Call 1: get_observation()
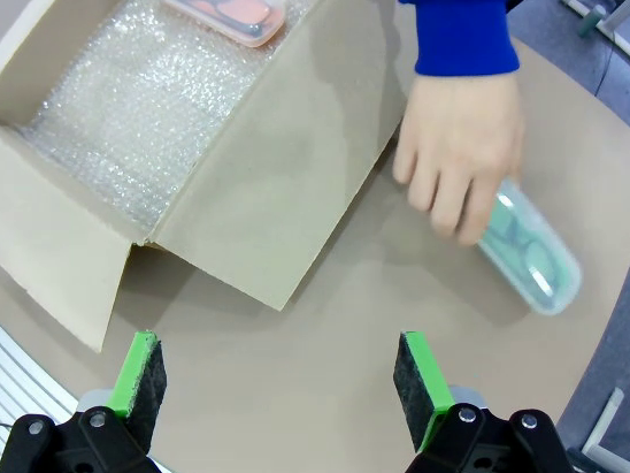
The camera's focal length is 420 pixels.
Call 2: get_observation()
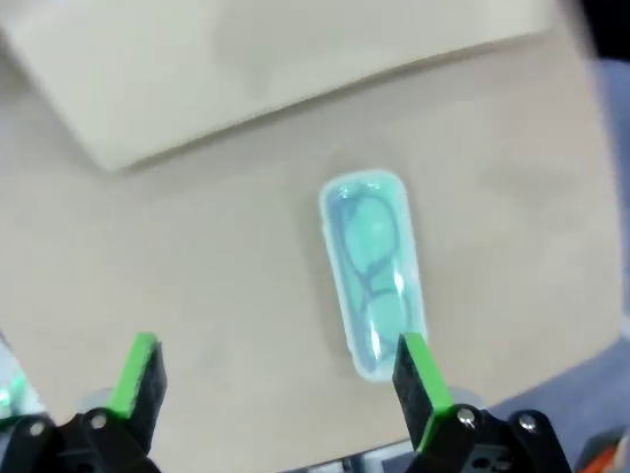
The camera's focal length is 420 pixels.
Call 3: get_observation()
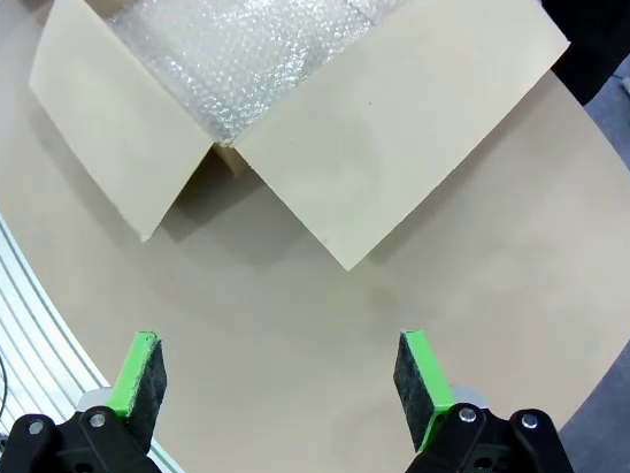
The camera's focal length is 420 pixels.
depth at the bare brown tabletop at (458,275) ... 38.1 cm.
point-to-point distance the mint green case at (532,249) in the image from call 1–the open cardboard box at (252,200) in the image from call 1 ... 22.9 cm.
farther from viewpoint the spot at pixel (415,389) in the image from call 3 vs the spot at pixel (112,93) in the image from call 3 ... The spot at pixel (112,93) in the image from call 3.
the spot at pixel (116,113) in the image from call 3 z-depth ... 30.8 cm.
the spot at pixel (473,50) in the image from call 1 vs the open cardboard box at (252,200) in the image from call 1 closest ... The spot at pixel (473,50) in the image from call 1.
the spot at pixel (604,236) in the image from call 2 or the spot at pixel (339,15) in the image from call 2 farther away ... The spot at pixel (604,236) in the image from call 2.
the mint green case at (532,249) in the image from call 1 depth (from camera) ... 30.9 cm.
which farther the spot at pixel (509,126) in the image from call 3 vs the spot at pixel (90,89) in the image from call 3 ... The spot at pixel (509,126) in the image from call 3.
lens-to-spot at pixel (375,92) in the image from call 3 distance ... 30.0 cm.
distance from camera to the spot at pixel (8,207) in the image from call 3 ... 37.8 cm.
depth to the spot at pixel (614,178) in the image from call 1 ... 38.7 cm.
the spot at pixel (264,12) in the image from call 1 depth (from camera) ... 37.9 cm.
